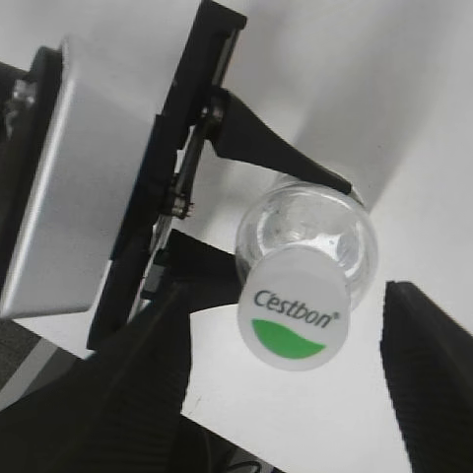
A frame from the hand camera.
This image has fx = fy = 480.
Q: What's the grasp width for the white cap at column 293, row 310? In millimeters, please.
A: Around 32 mm.
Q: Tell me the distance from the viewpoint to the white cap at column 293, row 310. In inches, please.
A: Around 5.5 in.
